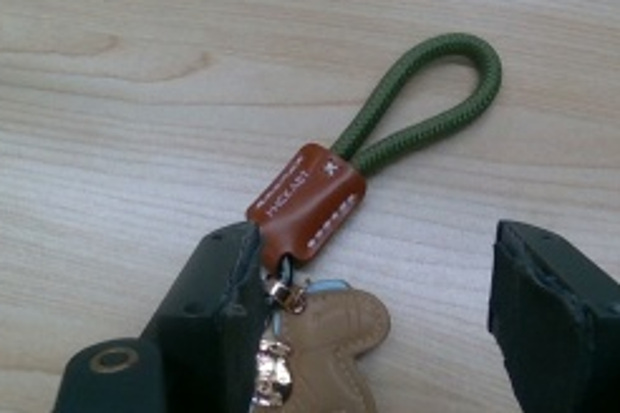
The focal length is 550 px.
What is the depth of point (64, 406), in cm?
6.1
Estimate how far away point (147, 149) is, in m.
0.180
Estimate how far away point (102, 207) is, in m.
0.175
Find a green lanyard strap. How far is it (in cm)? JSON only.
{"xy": [454, 44], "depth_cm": 18.1}
